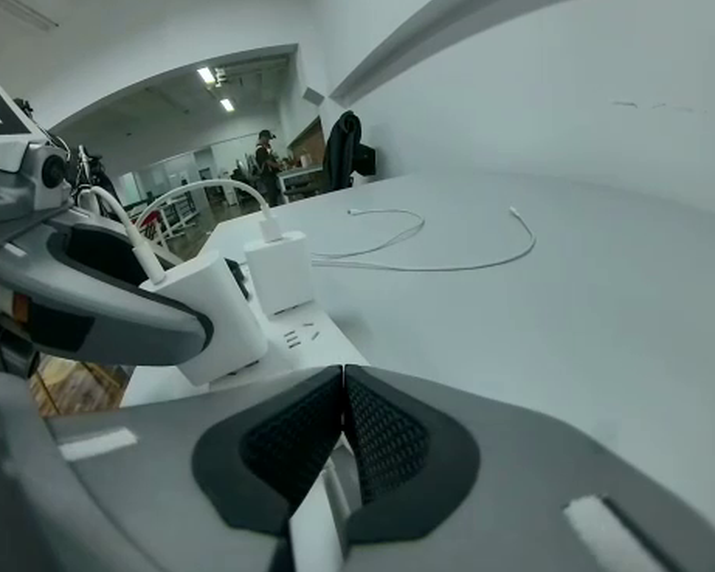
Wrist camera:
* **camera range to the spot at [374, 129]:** 170.1 cm
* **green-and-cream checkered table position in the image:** no green-and-cream checkered table in view
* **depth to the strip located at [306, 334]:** 16.4 cm
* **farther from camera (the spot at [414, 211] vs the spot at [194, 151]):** the spot at [194, 151]
